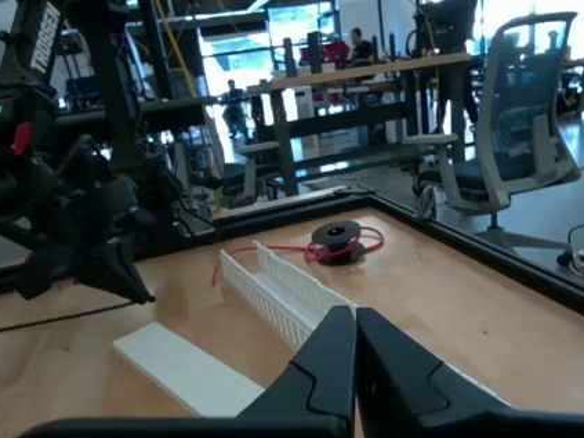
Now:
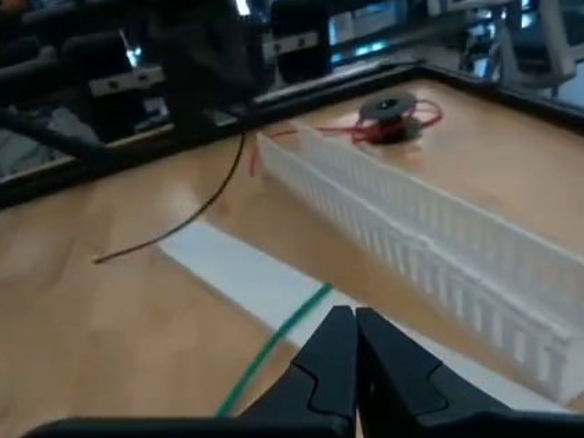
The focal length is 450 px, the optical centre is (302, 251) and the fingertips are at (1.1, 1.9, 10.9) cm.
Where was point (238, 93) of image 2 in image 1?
[203, 207]
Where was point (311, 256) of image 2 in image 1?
[255, 364]
